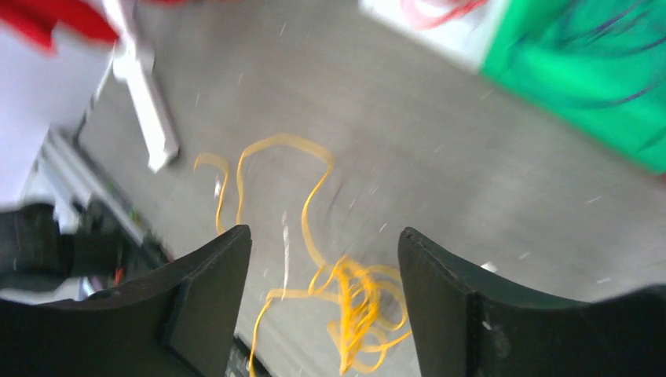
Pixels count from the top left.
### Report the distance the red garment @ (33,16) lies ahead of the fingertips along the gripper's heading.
approximately 0.227 m

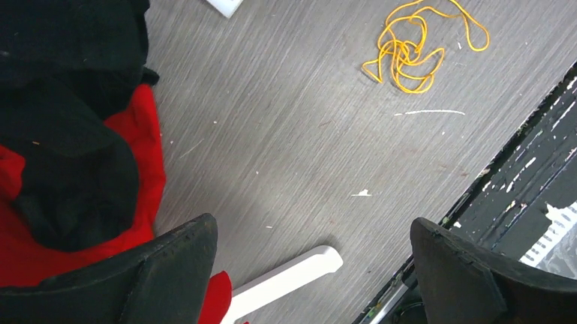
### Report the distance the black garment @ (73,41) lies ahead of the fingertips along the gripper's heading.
approximately 0.029 m

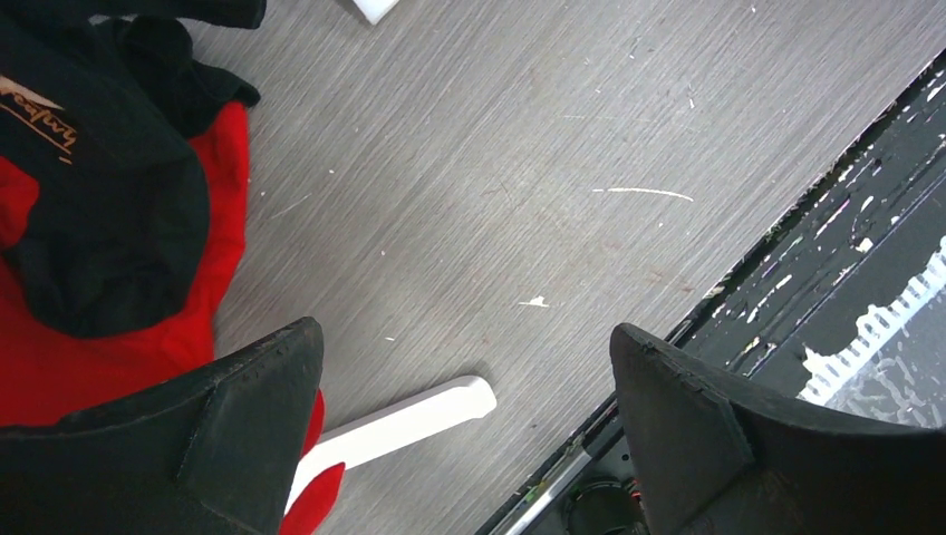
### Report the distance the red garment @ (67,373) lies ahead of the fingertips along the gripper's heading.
approximately 0.055 m

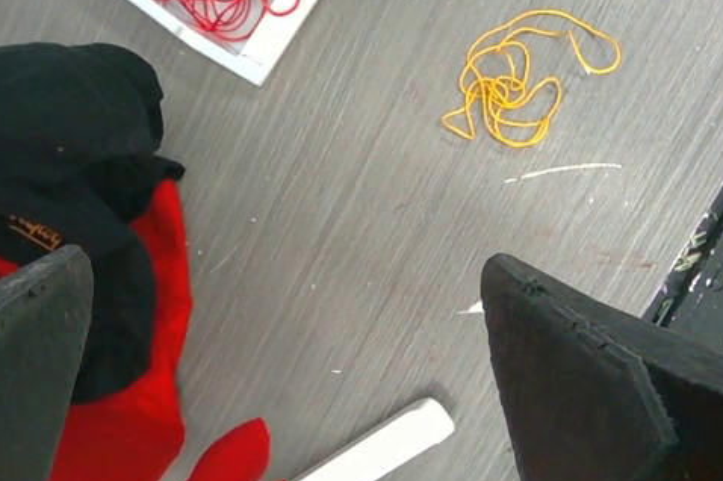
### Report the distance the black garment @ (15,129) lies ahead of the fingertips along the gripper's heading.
approximately 0.109 m

